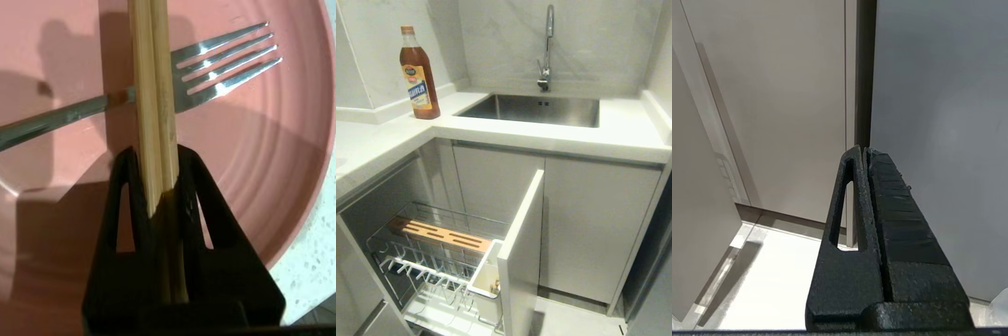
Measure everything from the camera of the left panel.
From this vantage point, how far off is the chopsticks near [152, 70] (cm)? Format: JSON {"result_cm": 11.1}
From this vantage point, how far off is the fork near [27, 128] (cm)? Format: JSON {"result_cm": 11.2}
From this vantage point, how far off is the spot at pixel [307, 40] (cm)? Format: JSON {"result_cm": 14.3}
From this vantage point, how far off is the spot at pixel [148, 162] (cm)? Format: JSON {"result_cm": 10.8}
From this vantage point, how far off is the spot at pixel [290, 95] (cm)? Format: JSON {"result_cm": 14.7}
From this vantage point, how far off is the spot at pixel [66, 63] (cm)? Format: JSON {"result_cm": 12.3}
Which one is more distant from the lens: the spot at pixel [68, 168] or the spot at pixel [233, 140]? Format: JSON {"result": "spot at pixel [233, 140]"}
